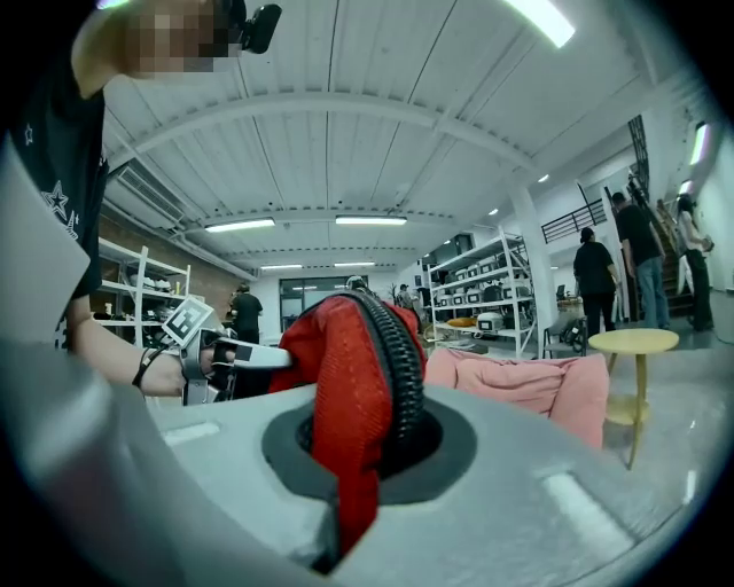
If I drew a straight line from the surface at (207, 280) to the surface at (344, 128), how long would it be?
4.80 m
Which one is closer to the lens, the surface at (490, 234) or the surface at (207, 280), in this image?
The surface at (207, 280)
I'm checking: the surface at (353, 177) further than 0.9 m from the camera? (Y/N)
Y
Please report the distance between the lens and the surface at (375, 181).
2.34 m
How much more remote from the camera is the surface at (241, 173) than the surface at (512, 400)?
1.34 m
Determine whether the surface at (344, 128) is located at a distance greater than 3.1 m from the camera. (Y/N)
N
